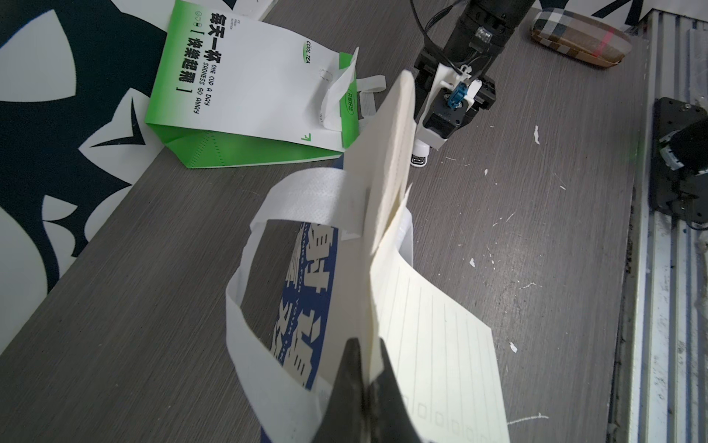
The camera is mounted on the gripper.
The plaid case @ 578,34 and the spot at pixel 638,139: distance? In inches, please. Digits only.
7.7
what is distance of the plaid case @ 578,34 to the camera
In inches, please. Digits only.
17.1
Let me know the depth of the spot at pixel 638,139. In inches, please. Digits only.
15.9
